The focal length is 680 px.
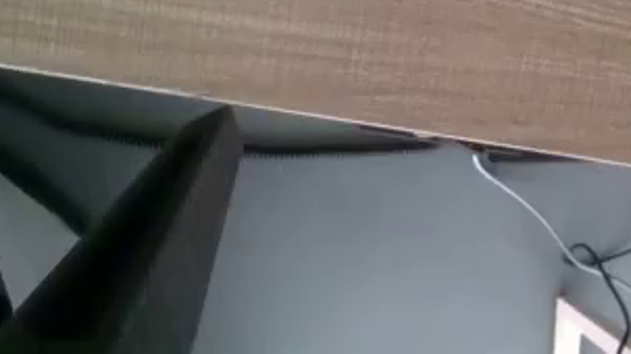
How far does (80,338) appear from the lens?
85 millimetres

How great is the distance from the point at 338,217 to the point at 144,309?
1.023 m

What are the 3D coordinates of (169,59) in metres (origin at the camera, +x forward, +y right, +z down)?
(0.283, -0.055, -0.047)

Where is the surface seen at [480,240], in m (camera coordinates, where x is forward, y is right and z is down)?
(1.149, 0.287, 0.110)

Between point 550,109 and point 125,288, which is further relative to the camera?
point 550,109

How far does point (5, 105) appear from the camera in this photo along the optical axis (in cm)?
90.7

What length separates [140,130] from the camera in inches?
36.58

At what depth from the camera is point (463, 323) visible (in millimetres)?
1168

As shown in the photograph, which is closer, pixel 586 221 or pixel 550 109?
pixel 550 109

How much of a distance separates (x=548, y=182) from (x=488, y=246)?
0.520ft

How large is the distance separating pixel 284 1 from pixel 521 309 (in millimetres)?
1022

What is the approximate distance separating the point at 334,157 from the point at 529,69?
795 mm

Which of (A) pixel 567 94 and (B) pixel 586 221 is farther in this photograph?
(B) pixel 586 221

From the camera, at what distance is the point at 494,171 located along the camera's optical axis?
1144 mm

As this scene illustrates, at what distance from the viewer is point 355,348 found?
114.8 cm

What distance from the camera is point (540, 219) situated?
116.3 cm

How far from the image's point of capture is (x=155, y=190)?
0.107m

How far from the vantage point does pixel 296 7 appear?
0.931ft

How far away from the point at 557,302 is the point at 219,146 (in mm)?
1180

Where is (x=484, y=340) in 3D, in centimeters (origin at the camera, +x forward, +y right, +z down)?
(117.8, 30.1, 29.1)

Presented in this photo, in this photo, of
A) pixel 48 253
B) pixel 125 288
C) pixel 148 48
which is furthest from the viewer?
pixel 48 253

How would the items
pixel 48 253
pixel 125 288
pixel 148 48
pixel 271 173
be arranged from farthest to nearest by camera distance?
pixel 271 173 → pixel 48 253 → pixel 148 48 → pixel 125 288

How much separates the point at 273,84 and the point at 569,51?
137mm
